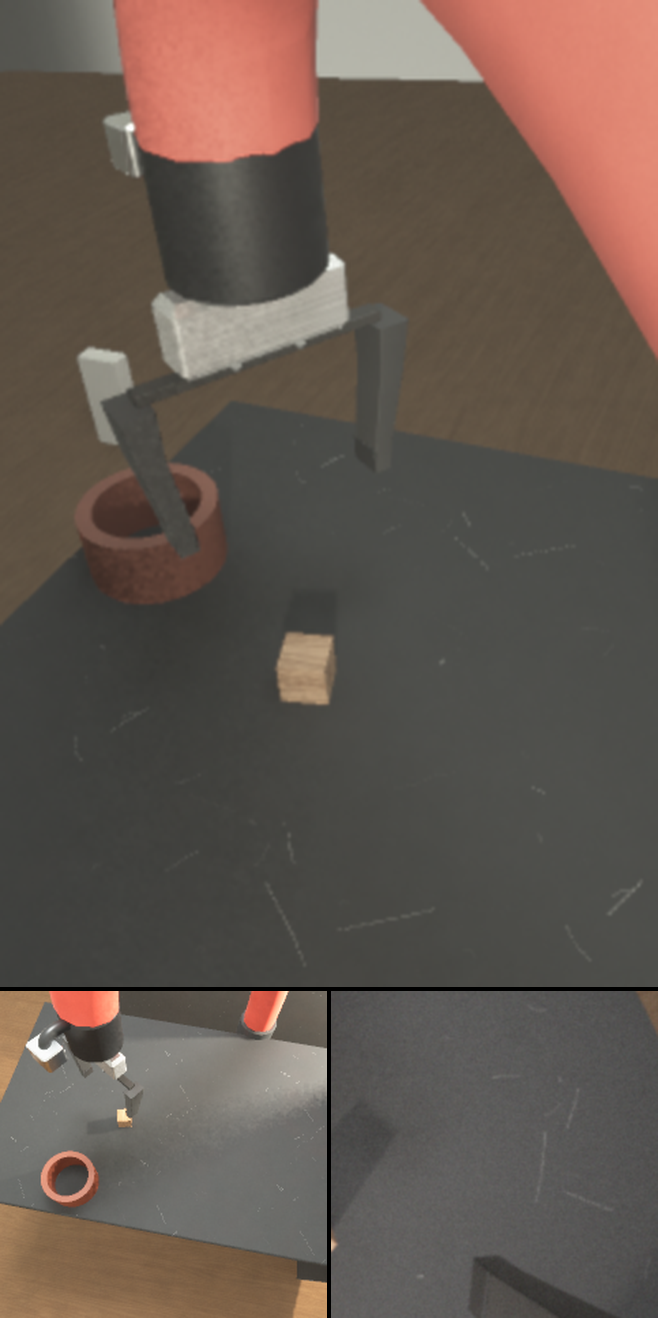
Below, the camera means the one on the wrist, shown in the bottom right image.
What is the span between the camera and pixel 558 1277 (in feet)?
1.13

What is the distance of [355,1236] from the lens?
0.934 feet

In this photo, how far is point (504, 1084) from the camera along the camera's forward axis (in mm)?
309

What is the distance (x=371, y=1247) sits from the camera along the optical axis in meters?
0.29

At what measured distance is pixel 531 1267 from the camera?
0.34 meters

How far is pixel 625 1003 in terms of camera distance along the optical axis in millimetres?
339

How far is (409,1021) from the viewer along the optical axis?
280 mm
